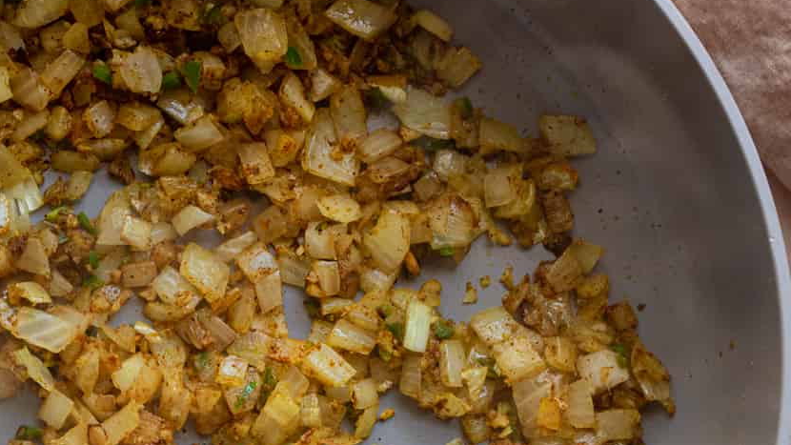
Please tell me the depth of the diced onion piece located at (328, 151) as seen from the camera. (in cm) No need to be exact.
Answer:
I'd estimate 44 cm.
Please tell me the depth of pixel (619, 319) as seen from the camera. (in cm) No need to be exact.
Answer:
I'd estimate 44 cm.
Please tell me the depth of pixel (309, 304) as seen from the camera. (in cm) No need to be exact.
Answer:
I'd estimate 45 cm.
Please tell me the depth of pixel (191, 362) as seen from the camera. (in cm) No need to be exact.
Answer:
I'd estimate 44 cm.
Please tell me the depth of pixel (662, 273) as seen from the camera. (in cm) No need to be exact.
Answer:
I'd estimate 44 cm.
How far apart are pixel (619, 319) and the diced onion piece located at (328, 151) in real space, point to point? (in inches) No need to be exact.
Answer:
3 in
